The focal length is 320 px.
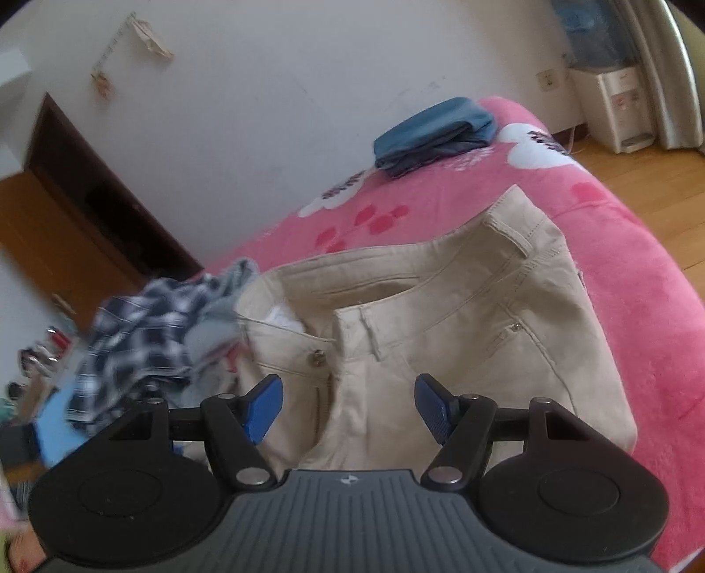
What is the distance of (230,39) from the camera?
40.69 inches

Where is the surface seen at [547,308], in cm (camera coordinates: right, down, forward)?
(14.9, 0.3, 21.6)

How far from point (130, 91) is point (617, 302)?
2020mm

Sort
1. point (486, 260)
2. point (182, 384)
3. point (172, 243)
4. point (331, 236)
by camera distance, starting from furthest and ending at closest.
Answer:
1. point (172, 243)
2. point (331, 236)
3. point (182, 384)
4. point (486, 260)

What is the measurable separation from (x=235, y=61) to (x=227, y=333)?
4.299 feet

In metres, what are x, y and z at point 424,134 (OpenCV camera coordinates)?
(0.140, -0.313, 0.540)

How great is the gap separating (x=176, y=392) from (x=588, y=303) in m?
0.483

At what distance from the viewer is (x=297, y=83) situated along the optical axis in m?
1.190

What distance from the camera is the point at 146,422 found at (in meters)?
0.079

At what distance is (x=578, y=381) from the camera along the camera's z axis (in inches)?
6.82

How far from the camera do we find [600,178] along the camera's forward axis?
91.2cm

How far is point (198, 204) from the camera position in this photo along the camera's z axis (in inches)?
66.00

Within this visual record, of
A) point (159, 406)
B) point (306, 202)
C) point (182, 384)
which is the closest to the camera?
point (159, 406)

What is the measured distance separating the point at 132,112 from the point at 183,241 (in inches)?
34.99

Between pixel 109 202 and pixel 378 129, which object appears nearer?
pixel 378 129

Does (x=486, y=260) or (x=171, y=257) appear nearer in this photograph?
(x=486, y=260)

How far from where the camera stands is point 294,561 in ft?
0.126

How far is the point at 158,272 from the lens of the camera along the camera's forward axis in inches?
84.65

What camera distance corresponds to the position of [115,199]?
5.609 feet

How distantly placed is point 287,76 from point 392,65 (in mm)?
450

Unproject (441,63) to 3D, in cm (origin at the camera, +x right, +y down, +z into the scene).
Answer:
(38.6, -99.8, 106.4)

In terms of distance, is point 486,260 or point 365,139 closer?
point 486,260

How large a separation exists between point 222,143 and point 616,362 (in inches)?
66.96
